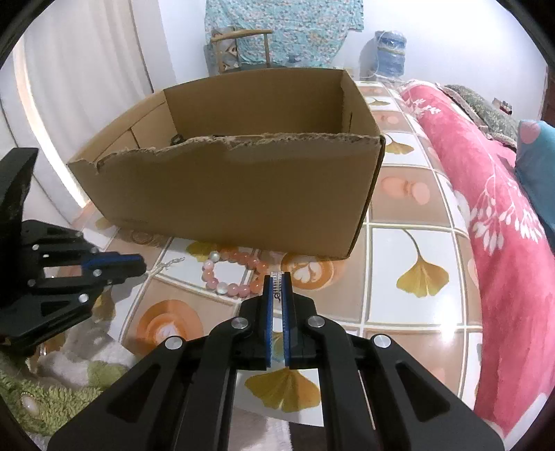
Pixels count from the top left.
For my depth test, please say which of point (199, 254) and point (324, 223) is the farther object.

point (199, 254)

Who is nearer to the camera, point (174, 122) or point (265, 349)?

point (265, 349)

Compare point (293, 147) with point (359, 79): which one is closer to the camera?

point (293, 147)

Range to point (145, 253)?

195 mm

